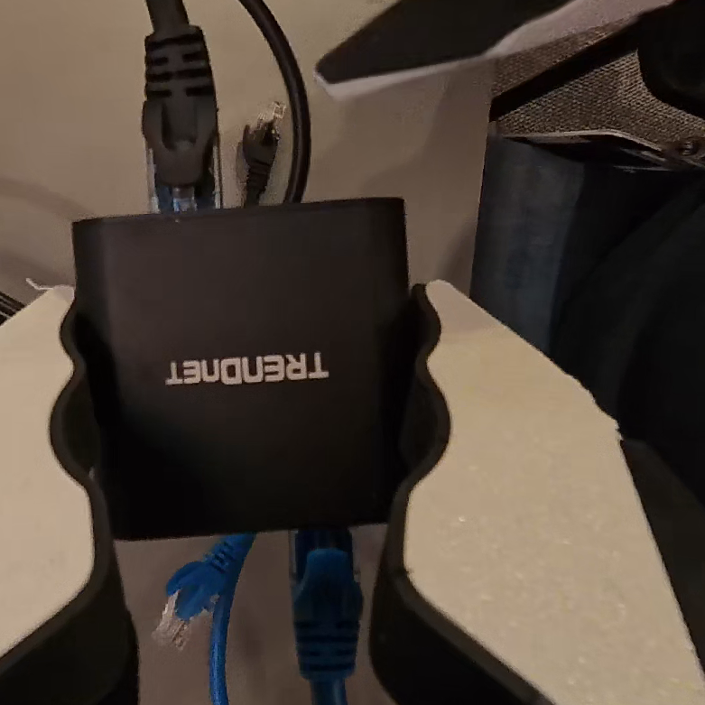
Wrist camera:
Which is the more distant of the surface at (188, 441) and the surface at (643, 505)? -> surface at (188, 441)
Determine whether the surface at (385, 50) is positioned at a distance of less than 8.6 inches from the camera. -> Yes.
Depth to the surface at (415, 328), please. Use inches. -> 4.8
